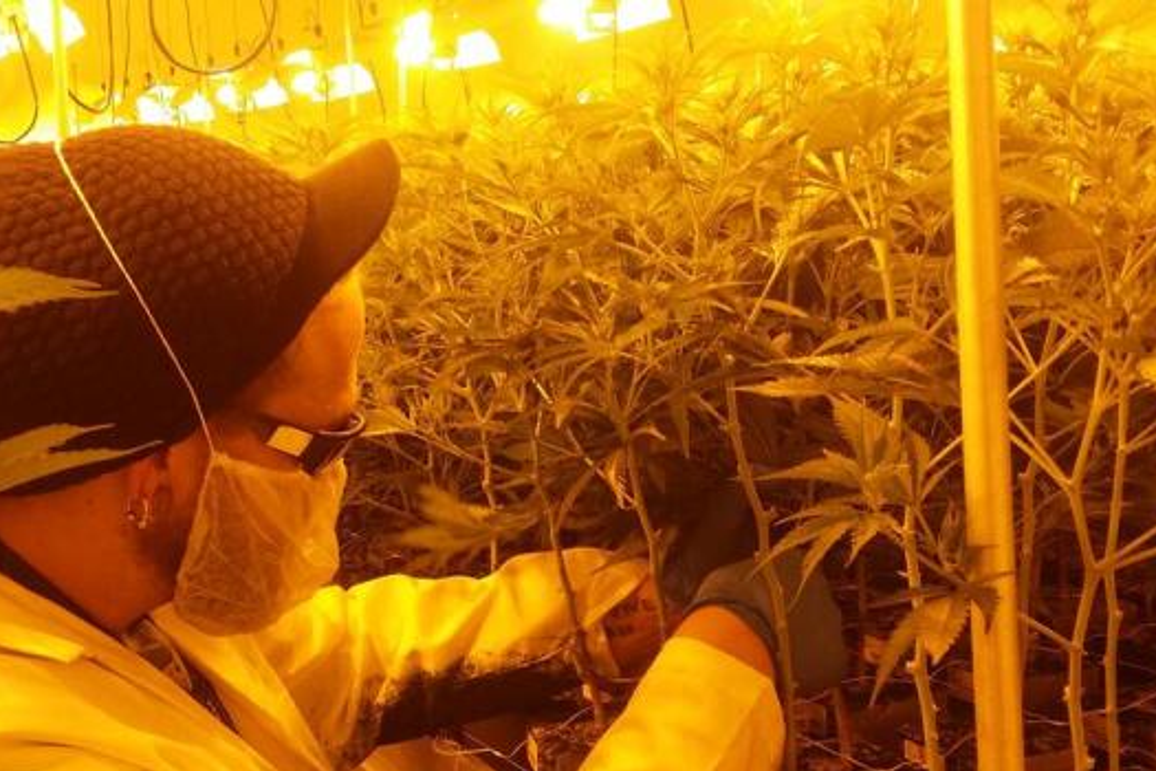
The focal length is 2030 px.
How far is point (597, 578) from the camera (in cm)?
143.9
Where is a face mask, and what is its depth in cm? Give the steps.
Pixel: (258, 545)
Edge pixels: (192, 624), (335, 463)
Span in the image = √((335 - 192)² + (624 - 463)²) = 215 px
True span ≈ 12.3 cm
Depth = focal length × true span / span in the image = 2030 × 12.3 / 215 = 116.1 cm
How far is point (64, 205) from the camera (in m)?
1.045
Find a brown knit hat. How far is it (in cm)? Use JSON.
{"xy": [106, 351], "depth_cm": 103.6}
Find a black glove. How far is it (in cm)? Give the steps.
Pixel: (798, 620)
Edge pixels: (725, 565), (844, 666)
Span in the image = √((844 - 725)² + (666 - 565)²) = 156 px
True span ≈ 9.8 cm
Depth = focal length × true span / span in the image = 2030 × 9.8 / 156 = 127.5 cm
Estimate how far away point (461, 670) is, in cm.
146.3
